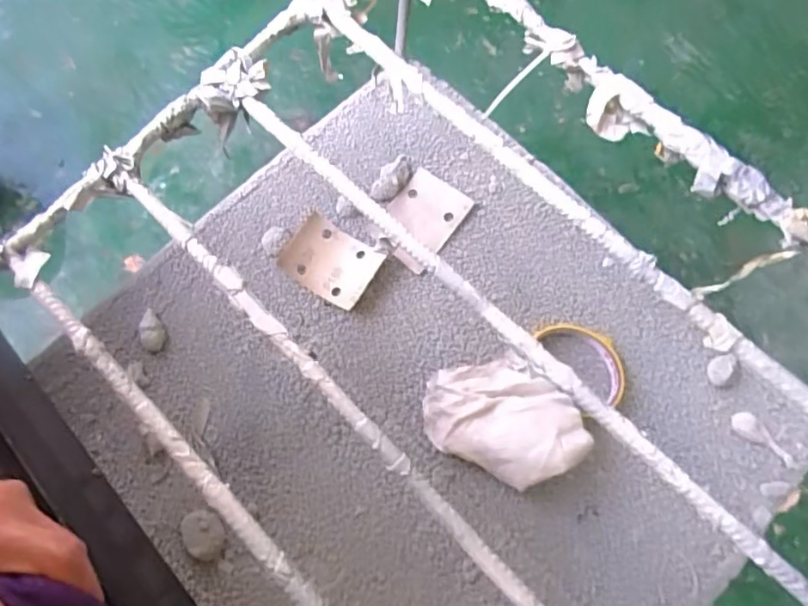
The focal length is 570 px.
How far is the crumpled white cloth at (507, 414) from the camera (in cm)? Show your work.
Endpoints: (437, 371), (565, 473)
Real size ≈ 14.6 cm
Size in the image = √((565 - 437)² + (473 - 371)²) = 164 px
Depth = focal length × real size / size in the image = 570 × 14.6 / 164 = 50.7 cm
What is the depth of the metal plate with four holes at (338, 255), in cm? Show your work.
Endpoints: (290, 237), (368, 287)
Real size ≈ 9.3 cm
Size in the image = √((368 - 290)² + (287 - 237)²) = 93 px
Depth = focal length × real size / size in the image = 570 × 9.3 / 93 = 57.0 cm
